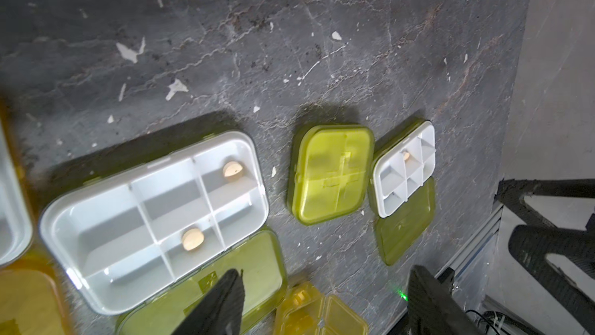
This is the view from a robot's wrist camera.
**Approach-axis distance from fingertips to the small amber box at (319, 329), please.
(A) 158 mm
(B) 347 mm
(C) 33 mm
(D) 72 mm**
D

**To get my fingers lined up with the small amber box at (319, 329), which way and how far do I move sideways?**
left by 5 mm

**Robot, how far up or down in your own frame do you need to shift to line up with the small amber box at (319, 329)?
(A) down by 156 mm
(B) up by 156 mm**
A

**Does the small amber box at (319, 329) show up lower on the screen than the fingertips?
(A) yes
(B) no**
A

